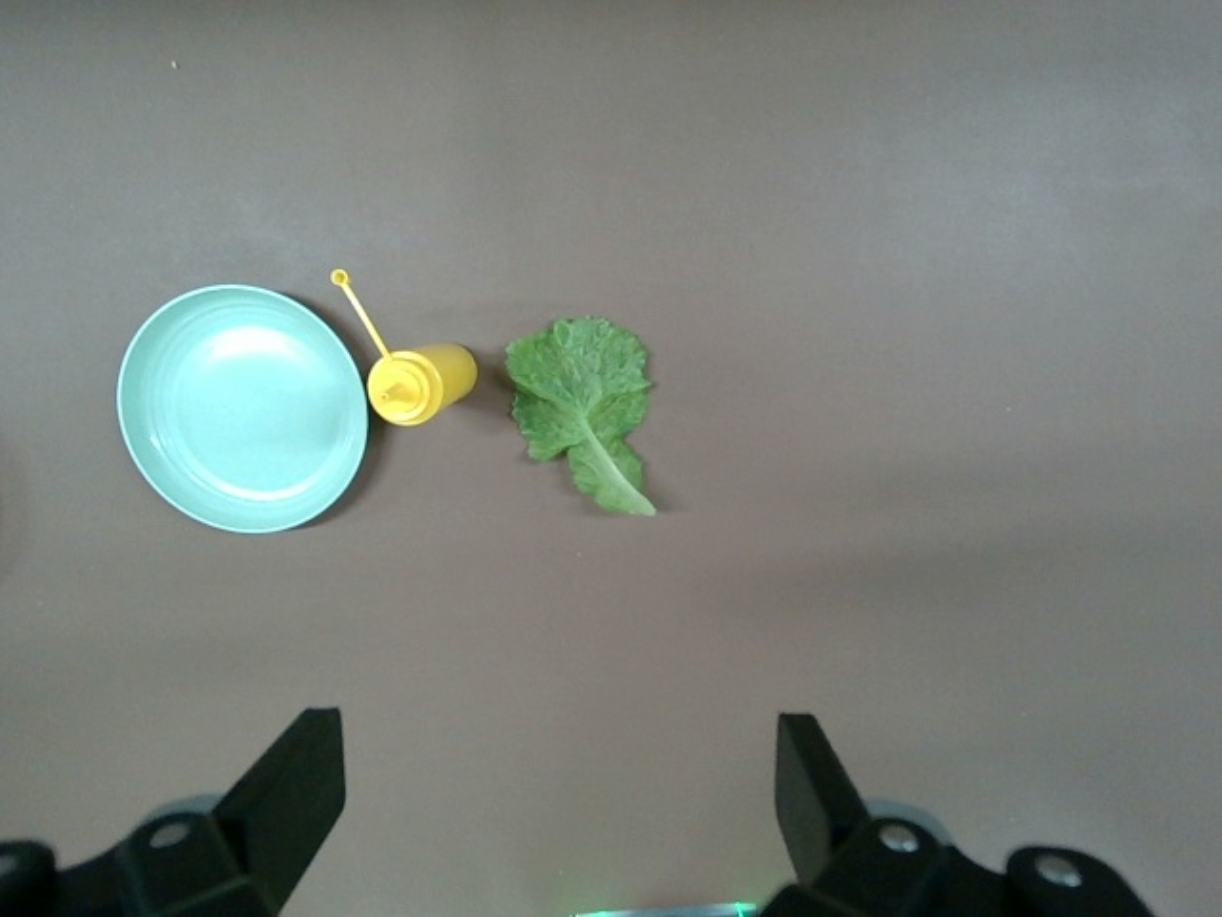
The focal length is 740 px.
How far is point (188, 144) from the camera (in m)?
0.57
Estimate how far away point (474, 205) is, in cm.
58.2
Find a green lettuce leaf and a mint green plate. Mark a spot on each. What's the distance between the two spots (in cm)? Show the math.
Green lettuce leaf: pixel (583, 402), depth ≈ 58.9 cm
Mint green plate: pixel (241, 405), depth ≈ 60.3 cm
Gap in the image plane ≈ 28.1 cm
Depth gap = 60.3 - 58.9 = 1.4 cm
Distance = √(gap in the image plane² + depth gap²) = √(28.1² + 1.4²) = 28.1 cm
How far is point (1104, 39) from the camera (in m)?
0.56
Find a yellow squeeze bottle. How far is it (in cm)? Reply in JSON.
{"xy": [422, 383], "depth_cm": 45.8}
